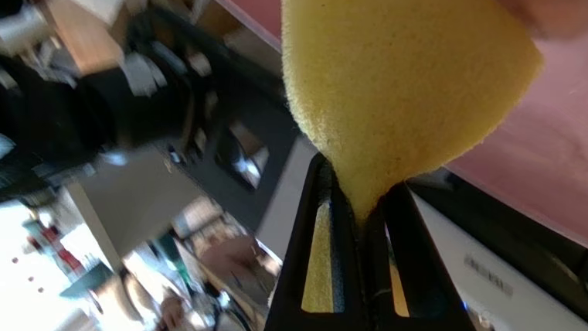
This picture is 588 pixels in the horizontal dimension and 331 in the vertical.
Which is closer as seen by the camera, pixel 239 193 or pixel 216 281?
pixel 239 193

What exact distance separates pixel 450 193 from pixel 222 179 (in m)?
0.214

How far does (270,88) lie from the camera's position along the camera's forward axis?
0.417 m

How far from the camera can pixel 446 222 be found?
38.1 cm

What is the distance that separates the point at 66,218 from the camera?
1.465 meters

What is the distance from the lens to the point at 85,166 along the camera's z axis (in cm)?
39.1

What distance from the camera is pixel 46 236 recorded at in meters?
1.543

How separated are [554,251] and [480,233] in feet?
0.277

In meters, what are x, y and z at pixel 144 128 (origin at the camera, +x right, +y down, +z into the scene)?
(-0.126, -0.031, 0.428)

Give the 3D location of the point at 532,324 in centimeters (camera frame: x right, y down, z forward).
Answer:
(16.4, 10.9, 33.0)

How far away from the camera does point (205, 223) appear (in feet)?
6.926

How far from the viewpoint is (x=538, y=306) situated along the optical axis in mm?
339

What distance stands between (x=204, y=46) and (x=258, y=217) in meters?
0.161

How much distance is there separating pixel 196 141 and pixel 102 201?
3.402ft

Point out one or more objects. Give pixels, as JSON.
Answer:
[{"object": "sponge", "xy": [395, 59]}]

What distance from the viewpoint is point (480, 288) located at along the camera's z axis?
34.7 cm
